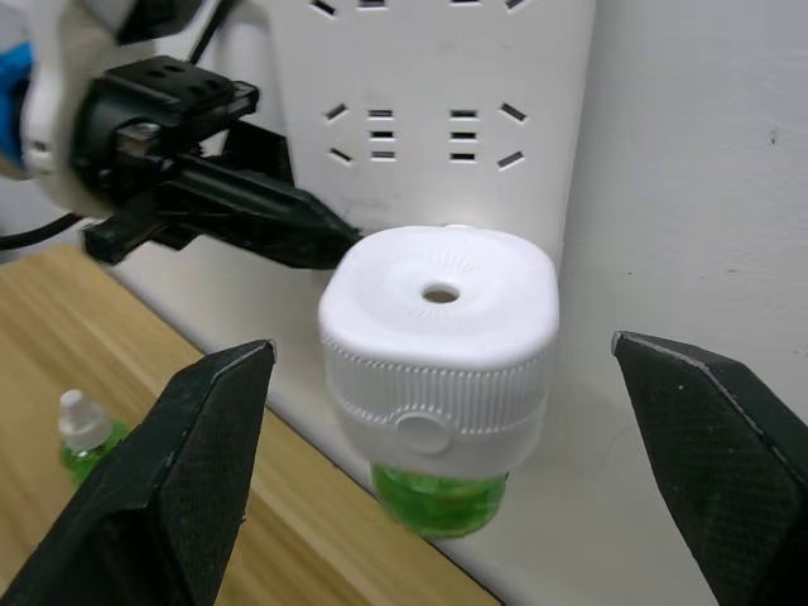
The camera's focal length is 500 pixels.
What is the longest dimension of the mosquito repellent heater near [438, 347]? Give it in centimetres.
8.8 cm
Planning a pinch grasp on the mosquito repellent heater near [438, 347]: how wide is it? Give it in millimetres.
50 mm
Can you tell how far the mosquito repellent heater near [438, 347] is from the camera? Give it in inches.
4.0 in
